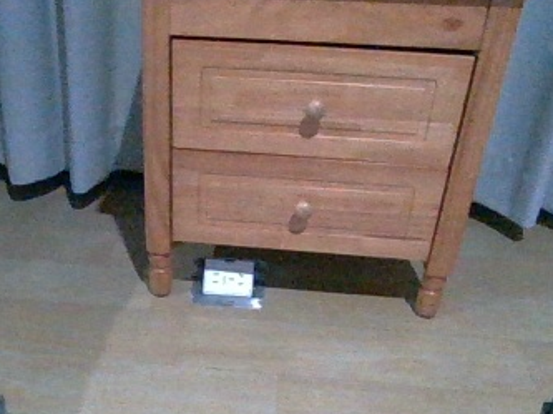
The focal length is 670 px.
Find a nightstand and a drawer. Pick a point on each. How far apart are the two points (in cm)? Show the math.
Nightstand: at (322, 75), depth: about 82.3 cm
Drawer: at (382, 107), depth: about 83.4 cm
Offset across the image: about 8.5 cm
Depth offset = 83.4 - 82.3 = 1.1 cm
Distance = sqrt(offset across the image^2 + depth offset^2) = sqrt(8.5^2 + 1.1^2) = 8.6 cm
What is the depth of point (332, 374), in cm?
91.0
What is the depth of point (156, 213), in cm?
93.5
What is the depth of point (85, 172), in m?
1.23
